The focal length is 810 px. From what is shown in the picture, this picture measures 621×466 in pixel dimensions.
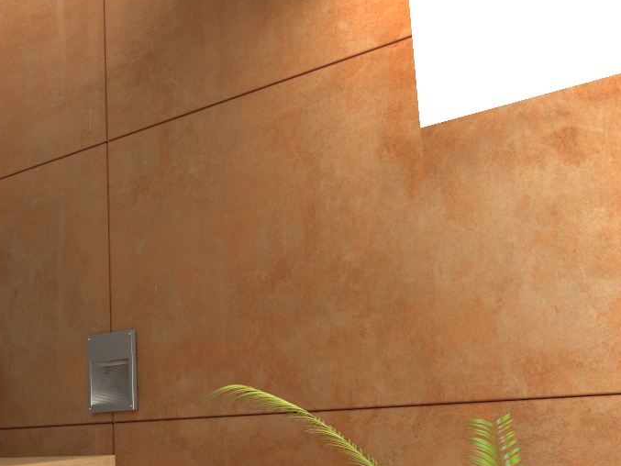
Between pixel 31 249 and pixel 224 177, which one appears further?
pixel 31 249

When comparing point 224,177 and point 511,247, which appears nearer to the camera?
point 511,247

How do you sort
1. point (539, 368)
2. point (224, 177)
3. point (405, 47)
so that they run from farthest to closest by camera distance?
point (224, 177) > point (405, 47) > point (539, 368)

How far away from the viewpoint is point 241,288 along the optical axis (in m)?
2.42

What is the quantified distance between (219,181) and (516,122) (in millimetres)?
956

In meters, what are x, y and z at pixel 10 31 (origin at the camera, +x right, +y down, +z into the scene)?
(-1.21, -0.81, 3.30)

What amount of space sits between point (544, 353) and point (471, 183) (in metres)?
0.46

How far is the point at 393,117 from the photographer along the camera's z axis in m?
2.20

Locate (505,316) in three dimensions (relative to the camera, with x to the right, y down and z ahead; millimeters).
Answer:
(467, 199, 1943)

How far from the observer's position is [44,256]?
2.99 m

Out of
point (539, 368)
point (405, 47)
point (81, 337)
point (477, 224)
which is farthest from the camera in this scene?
point (81, 337)

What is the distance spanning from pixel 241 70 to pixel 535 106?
0.96 m

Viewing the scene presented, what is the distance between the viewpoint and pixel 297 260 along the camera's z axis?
2318mm

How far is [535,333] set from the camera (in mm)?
1895

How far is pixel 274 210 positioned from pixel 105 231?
0.74 metres

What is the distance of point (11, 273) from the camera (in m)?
3.09

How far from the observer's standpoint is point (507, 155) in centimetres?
200

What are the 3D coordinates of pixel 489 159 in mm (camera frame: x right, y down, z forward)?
(442, -182, 2024)

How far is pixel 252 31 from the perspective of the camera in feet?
8.33

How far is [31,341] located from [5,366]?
0.18 m

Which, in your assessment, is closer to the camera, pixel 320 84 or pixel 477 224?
pixel 477 224

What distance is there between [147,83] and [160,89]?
0.25 ft

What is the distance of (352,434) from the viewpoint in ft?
7.01
